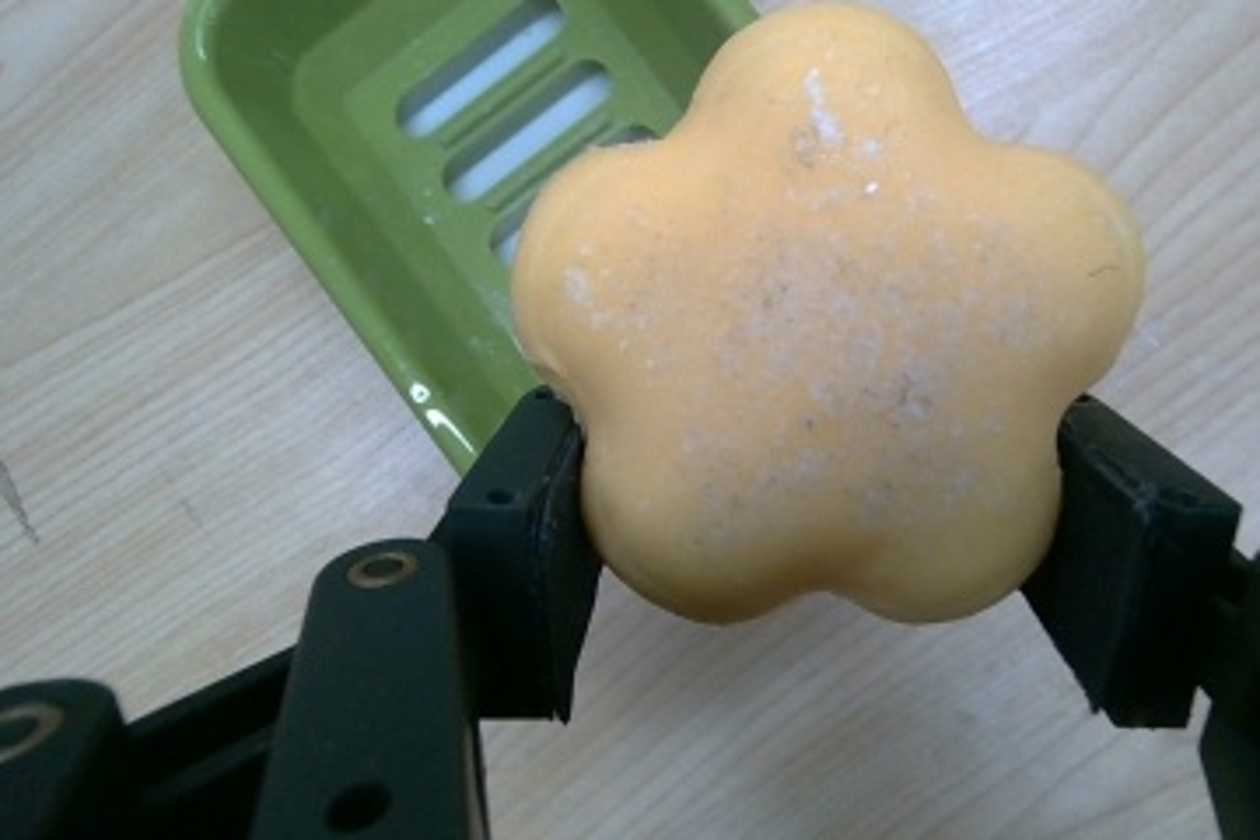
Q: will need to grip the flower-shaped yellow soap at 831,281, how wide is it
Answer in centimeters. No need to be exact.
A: That'd be about 7 centimeters.
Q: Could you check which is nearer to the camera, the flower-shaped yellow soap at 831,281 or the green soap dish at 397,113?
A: Looks like the flower-shaped yellow soap.
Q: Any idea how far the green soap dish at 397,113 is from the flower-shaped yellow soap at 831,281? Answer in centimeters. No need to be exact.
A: The distance is about 13 centimeters.
